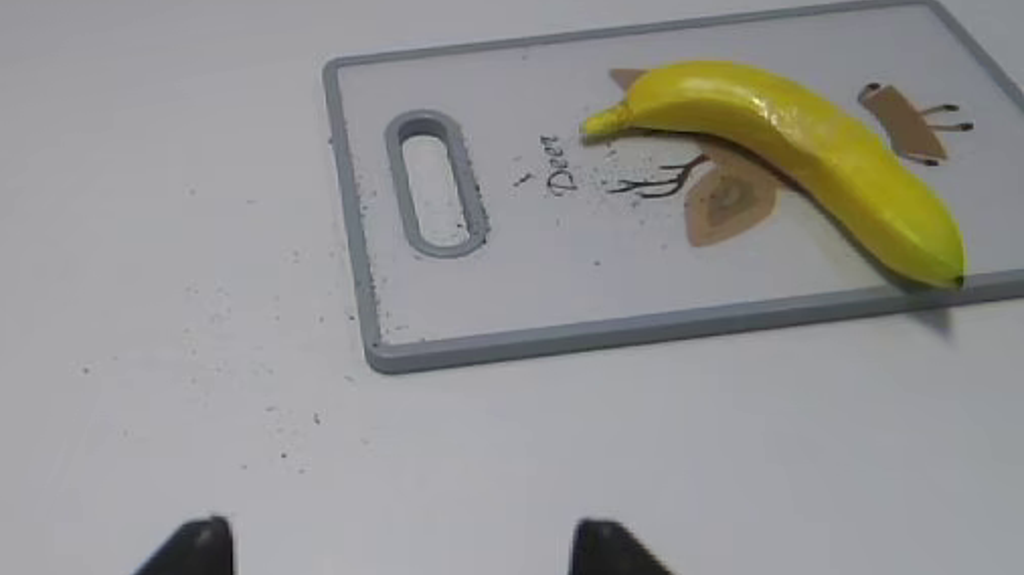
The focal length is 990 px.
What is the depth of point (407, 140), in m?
0.529
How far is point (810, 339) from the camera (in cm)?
43.6
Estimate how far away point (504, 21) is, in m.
0.600
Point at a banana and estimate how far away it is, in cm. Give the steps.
Pixel: (814, 158)
Edge pixels: (631, 86), (955, 224)
Span in the image = √((955 − 631)² + (224 − 86)²) = 352 px
Actual span ≈ 16.4 cm
Distance = focal length × actual span ÷ span in the image = 990 × 16.4 ÷ 352 = 46.1 cm
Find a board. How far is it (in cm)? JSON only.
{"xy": [357, 221], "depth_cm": 48.7}
